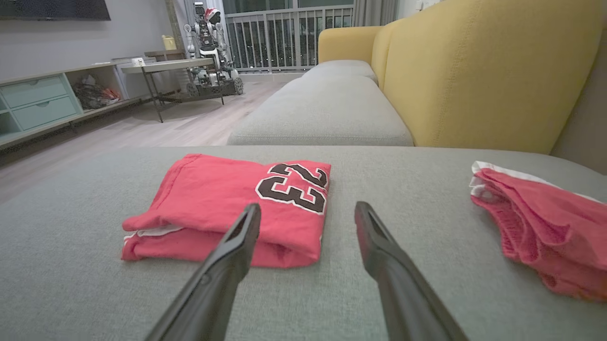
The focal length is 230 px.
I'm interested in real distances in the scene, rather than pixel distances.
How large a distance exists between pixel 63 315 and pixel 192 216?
5.64 inches

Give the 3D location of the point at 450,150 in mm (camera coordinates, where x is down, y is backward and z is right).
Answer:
(-34, -440, 281)

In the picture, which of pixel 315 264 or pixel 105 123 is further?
pixel 105 123

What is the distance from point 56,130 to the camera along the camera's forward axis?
207.9cm

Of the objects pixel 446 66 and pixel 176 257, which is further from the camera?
pixel 446 66

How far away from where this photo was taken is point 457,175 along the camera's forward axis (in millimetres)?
341

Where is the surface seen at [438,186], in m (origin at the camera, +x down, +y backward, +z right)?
(0.024, -0.318, 0.186)

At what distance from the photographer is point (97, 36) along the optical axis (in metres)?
2.281

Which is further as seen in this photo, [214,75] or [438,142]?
[214,75]

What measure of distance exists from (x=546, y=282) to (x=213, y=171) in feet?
1.172

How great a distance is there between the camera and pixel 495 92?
0.492 metres

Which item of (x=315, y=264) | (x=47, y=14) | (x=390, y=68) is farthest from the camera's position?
(x=47, y=14)

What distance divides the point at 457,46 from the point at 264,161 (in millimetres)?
478

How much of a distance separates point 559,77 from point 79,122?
3313mm

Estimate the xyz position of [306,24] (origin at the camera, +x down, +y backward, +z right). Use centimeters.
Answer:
(-215.3, -343.8, 4.5)

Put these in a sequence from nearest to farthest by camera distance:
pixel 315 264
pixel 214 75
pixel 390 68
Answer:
pixel 315 264 → pixel 390 68 → pixel 214 75

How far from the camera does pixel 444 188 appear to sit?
314 mm

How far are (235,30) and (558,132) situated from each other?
4.199 metres

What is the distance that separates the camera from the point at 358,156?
42.0cm

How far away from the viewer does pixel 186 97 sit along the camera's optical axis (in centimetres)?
265.6

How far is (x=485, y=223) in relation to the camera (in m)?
0.253

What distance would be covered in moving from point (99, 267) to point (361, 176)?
333 mm

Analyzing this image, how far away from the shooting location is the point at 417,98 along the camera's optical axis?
67.2 centimetres
